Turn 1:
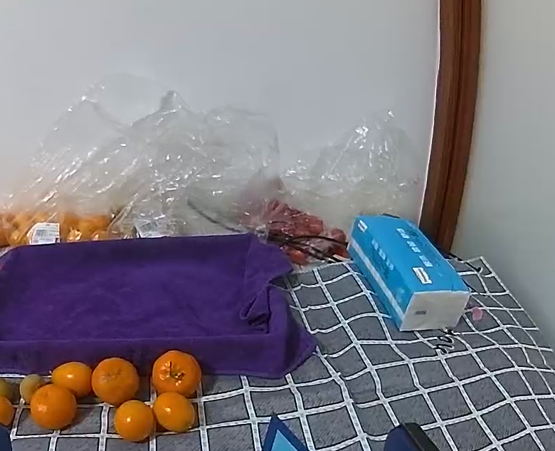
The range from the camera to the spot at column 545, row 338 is 0.521 m.
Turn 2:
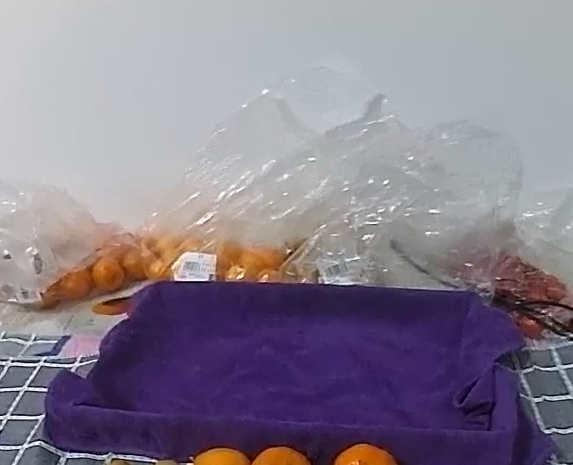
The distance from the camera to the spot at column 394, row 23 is 0.588 m.
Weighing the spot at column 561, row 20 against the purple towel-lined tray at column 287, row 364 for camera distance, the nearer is the purple towel-lined tray at column 287, row 364.
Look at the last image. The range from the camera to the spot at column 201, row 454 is 0.349 m.
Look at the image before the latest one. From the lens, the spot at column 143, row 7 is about 0.569 m away.
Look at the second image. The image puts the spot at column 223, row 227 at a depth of 0.620 m.
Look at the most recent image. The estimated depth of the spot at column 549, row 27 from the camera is 0.556 m.
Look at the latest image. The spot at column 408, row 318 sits 0.513 m from the camera.
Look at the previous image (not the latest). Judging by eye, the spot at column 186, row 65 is 0.621 m from the camera.
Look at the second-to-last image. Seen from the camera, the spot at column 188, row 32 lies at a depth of 0.601 m.
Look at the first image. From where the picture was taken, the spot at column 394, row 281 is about 0.472 m away.
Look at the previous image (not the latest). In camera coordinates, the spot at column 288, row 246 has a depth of 0.589 m.
